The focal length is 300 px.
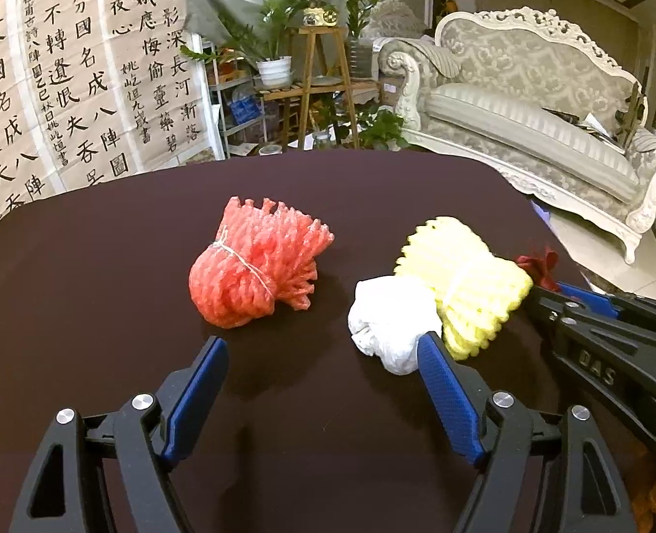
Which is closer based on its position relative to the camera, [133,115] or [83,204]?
[83,204]

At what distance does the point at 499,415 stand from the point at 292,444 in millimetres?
88

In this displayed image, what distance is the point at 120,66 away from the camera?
0.608 m

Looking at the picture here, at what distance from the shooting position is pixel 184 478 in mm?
98

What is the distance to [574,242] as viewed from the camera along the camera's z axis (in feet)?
3.712

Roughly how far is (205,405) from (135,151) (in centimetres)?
104.5

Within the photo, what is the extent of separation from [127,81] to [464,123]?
148.3 centimetres

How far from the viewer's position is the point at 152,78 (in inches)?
28.47

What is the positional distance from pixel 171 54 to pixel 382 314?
43.65 inches

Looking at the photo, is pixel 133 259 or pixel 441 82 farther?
pixel 441 82

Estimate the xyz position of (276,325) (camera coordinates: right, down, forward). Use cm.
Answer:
(-2.7, 3.2, 15.8)

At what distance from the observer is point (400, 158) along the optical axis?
0.300 m

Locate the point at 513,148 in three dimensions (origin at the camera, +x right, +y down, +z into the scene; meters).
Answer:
(0.937, -0.591, 1.210)

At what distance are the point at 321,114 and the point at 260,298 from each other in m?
1.380

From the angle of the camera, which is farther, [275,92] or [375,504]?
[275,92]

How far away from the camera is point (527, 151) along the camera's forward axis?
1.163 m

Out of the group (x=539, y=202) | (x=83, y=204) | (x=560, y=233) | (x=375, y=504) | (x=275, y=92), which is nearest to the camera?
(x=375, y=504)

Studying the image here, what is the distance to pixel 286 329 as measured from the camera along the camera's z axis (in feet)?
0.514

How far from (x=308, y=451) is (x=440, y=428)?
0.061 meters

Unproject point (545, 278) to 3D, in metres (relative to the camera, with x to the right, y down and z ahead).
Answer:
(0.132, 0.008, 0.147)

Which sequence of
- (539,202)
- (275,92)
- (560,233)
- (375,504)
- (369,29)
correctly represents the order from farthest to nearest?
(369,29), (539,202), (560,233), (275,92), (375,504)

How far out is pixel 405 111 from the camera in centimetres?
145.7

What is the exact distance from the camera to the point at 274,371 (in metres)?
0.140
